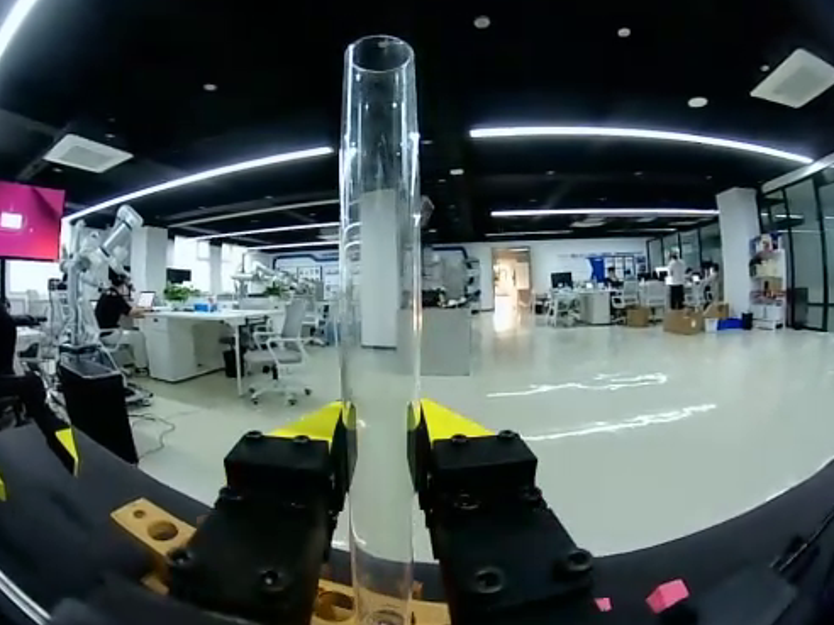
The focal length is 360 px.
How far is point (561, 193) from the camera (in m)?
5.095
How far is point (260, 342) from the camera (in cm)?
317.6
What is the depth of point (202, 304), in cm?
379.5
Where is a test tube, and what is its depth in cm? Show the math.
Pixel: (377, 160)
Opposite edges: (339, 337), (417, 337)
Span in pixels = 417 − 339 = 78 px
Physical span ≈ 2.3 cm
Distance from the camera = focal length × physical span ÷ span in pixels = 360 × 2.3 ÷ 78 = 10.6 cm
